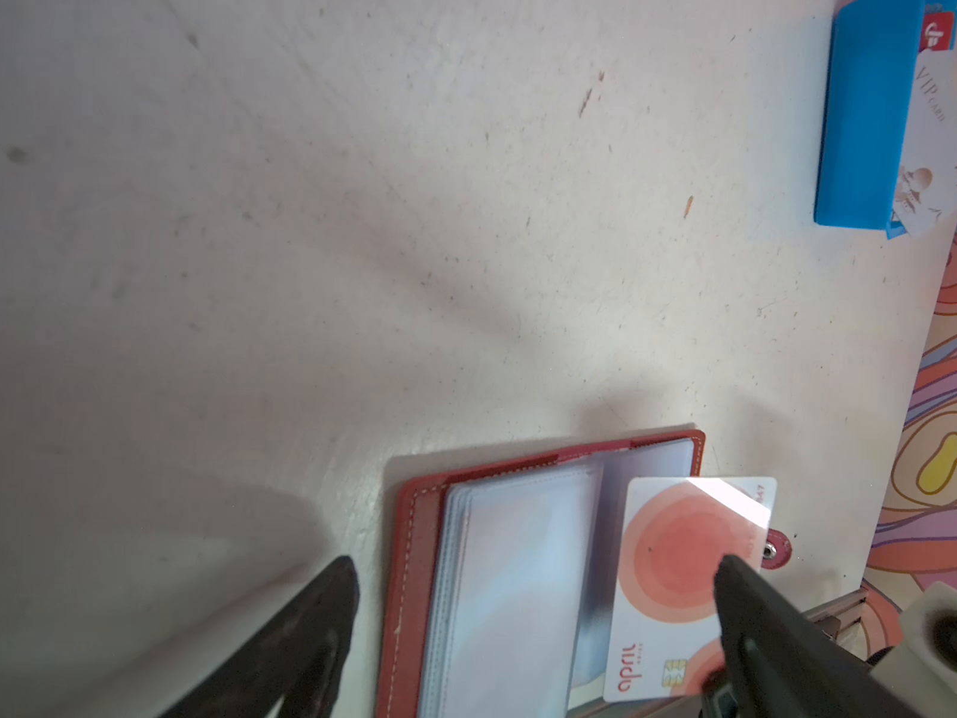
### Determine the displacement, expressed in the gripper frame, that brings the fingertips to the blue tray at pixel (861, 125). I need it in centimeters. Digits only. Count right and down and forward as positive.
[19.0, -9.4, 19.7]

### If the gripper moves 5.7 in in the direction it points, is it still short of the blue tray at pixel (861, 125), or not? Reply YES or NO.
YES

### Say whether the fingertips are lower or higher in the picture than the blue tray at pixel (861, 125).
lower

